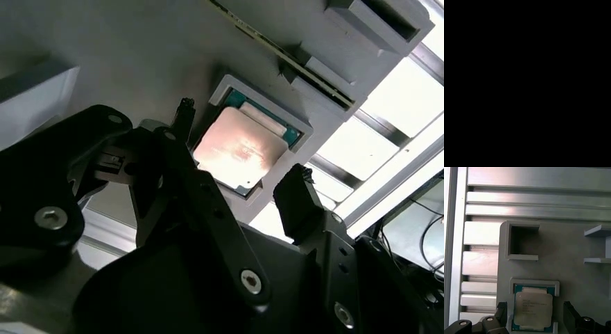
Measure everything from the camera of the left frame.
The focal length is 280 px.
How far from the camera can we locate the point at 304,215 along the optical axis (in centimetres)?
12.2

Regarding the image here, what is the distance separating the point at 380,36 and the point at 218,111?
79 mm

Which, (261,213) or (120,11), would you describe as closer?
(120,11)

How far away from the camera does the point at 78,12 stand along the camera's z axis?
13.2 cm

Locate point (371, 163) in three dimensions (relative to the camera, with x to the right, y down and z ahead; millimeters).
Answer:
(101, -2, 183)

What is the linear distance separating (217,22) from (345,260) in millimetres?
117

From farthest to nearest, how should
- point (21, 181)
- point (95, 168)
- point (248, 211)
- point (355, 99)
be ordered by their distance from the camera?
point (248, 211), point (355, 99), point (95, 168), point (21, 181)

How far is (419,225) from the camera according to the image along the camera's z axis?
1.171 m

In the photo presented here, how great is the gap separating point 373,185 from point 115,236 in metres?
0.203

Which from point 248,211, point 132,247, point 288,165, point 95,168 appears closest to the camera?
point 95,168

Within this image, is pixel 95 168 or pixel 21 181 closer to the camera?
pixel 21 181

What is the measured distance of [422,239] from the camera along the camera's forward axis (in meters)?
1.218

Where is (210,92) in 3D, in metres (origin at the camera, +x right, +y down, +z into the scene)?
(-0.006, -0.040, 0.152)

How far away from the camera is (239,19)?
0.125 m

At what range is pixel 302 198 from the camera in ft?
0.421

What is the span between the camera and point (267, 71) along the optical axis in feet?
0.475

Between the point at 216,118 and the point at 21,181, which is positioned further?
the point at 216,118

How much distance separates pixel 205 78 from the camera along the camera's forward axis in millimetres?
147

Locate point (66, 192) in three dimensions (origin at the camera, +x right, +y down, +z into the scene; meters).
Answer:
(-0.038, 0.007, 0.067)

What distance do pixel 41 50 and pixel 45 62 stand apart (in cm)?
1.2

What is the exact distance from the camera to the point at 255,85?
0.488 feet

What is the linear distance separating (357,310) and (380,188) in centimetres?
14.8

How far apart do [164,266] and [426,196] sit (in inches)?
51.85
